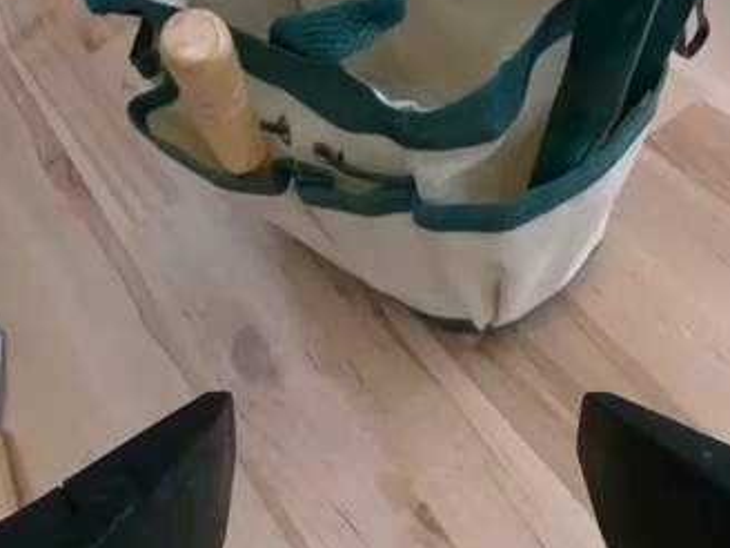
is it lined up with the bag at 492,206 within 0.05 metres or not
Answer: Yes
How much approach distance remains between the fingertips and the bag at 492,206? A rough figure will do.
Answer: 11 centimetres forward.
